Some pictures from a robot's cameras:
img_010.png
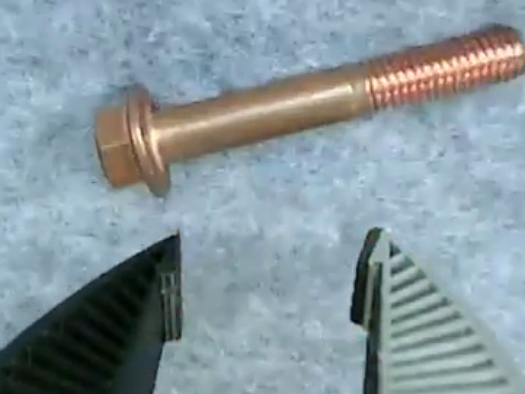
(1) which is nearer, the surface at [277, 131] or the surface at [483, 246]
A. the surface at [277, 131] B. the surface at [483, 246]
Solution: A
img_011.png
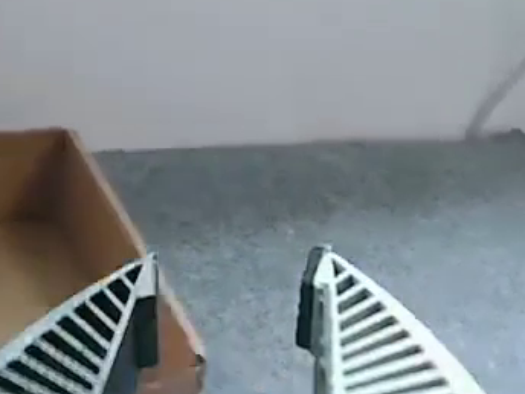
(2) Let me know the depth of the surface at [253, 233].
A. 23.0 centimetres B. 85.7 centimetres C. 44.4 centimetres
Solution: C
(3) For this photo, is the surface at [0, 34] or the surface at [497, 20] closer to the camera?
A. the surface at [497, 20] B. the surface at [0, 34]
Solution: B
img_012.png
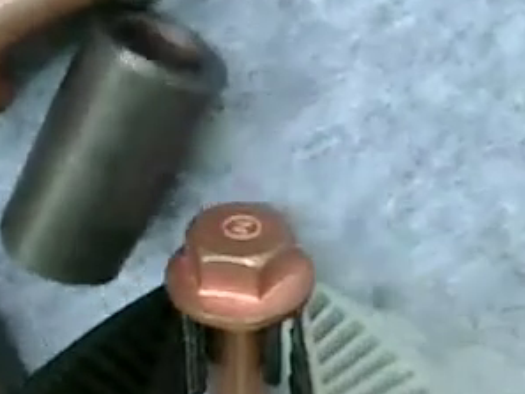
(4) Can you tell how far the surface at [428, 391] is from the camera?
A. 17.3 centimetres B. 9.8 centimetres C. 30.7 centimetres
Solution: B
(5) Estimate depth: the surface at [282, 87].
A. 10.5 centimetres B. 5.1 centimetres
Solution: A
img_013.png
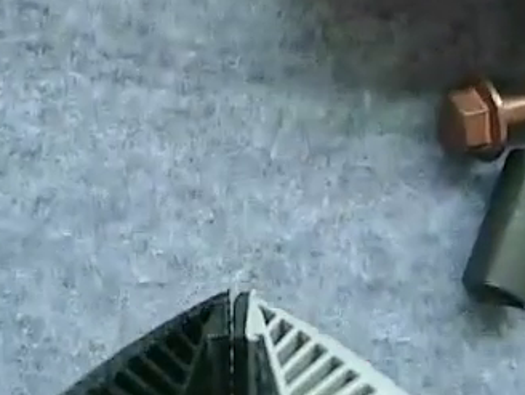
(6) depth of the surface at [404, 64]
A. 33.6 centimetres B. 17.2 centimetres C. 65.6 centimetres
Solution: B
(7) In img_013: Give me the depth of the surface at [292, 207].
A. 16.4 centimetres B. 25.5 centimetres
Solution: A
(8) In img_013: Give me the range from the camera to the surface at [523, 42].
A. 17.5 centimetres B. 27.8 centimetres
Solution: A
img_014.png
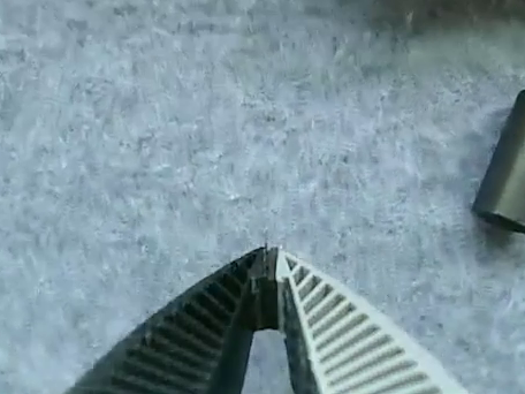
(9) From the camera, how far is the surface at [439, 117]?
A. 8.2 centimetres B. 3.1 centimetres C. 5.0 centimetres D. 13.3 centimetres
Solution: D
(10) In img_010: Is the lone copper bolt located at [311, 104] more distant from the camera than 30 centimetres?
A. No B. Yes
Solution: A
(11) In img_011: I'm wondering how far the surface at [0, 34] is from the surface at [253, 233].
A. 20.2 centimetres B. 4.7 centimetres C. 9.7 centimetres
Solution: A
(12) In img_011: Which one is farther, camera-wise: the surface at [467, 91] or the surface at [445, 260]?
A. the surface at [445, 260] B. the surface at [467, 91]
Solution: B
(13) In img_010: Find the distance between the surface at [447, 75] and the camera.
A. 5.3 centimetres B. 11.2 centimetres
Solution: B
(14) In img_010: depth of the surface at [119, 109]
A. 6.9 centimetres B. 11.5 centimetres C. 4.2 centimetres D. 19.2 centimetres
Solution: B
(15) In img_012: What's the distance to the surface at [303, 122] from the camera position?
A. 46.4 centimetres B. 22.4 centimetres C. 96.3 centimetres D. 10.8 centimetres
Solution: D
